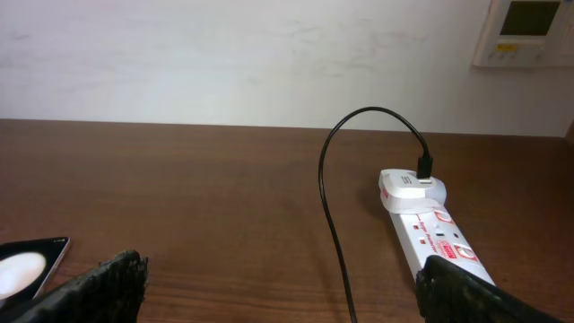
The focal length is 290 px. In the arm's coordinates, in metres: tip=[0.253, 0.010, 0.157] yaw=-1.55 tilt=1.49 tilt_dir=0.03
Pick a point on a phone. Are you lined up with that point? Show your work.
Phone: pixel (30, 258)
Going straight down, the gripper lands: below the picture
Error right in the picture ≈ -0.262 m
Error up in the picture ≈ 0.140 m
Picture right, in the arm's axes = (cos(yaw), sin(yaw)) = (cos(-1.55), sin(-1.55)) = (0.021, -1.000)
Picture up, in the arm's axes = (-sin(yaw), cos(yaw)) = (1.000, 0.021)
Move = error right × picture right + error up × picture up = -0.262 × (0.021, -1.000) + 0.140 × (1.000, 0.021) = (0.134, 0.265) m
Target = tip + move = (0.253, 0.010) + (0.134, 0.265) = (0.387, 0.275) m
Length of the move = √(0.134² + 0.265²) = 0.297 m
Lined up (within 0.02 m)? 0.297 ≥ 0.02, so no
